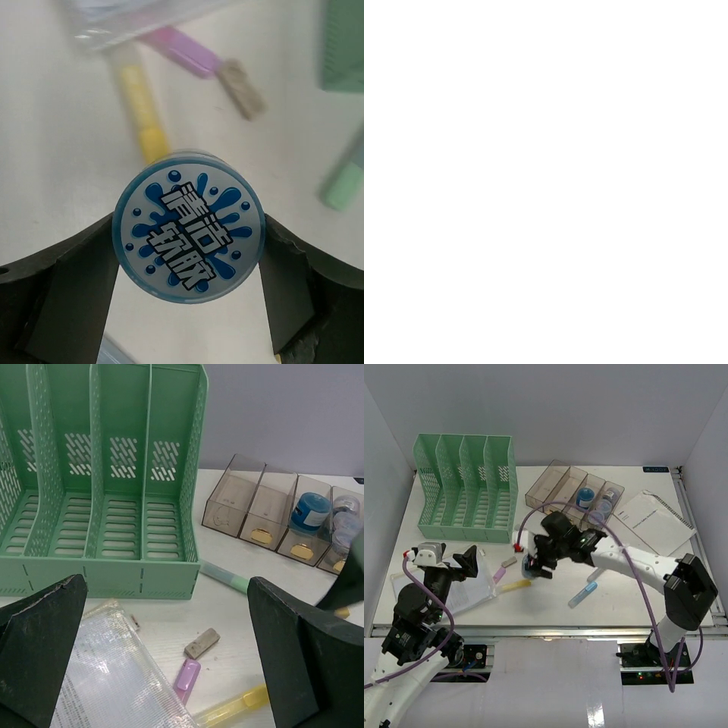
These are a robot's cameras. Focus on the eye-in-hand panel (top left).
Check whether the tan eraser at x=239, y=90 measures more than 4 cm from side to side.
Answer: Nope.
I'd like the distance from the camera to the yellow highlighter at x=142, y=114.
Answer: The yellow highlighter at x=142, y=114 sits about 26 cm away.
what depth is the round blue jar at x=190, y=224 at
Answer: 12 cm, roughly.
For the log: distance between the green highlighter at x=359, y=165 and the yellow highlighter at x=142, y=114?
Answer: They're about 21 cm apart.
